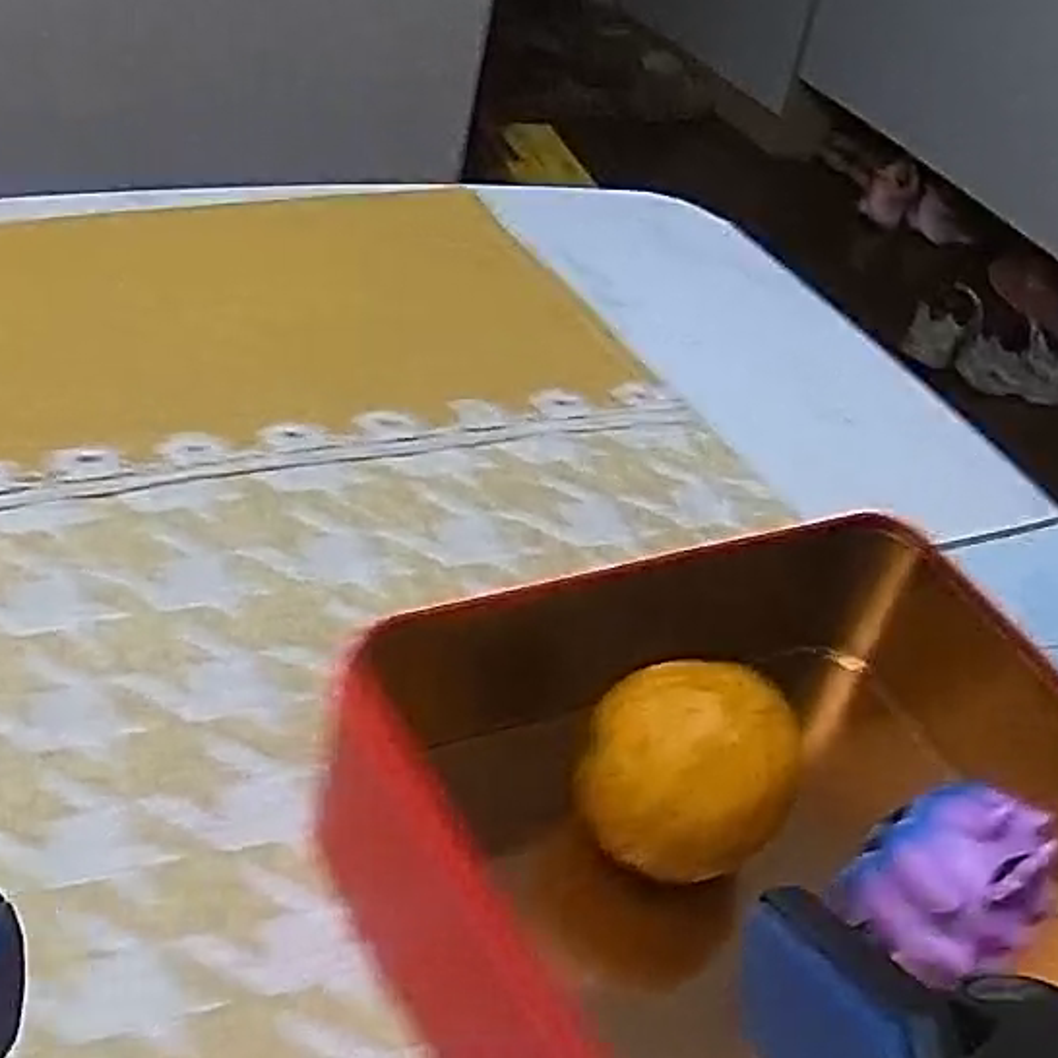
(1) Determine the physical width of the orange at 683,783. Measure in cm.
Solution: Around 5.2 cm across.
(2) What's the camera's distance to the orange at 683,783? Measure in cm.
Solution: 33.1 cm, roughly.
